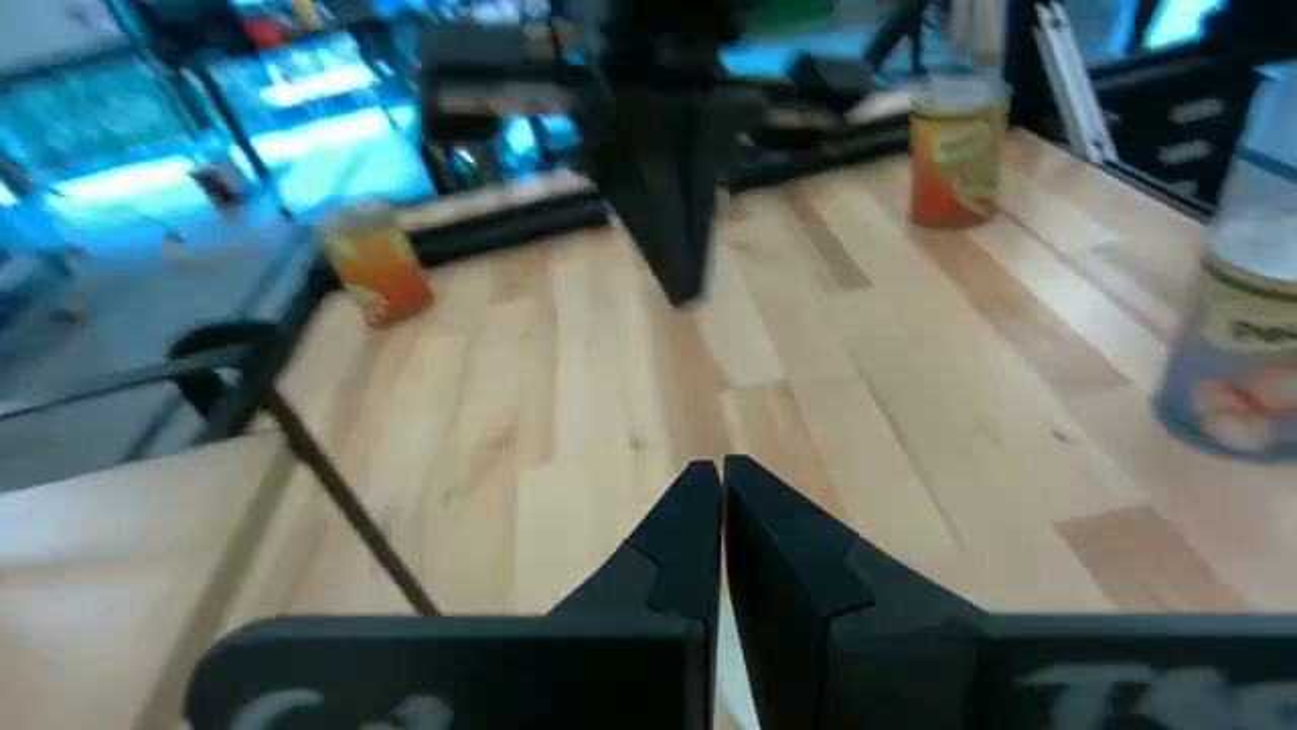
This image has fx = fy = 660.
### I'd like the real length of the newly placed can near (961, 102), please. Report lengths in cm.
Around 11.3 centimetres, longest side.

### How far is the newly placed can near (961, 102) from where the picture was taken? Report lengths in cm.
Estimated at 47.2 centimetres.

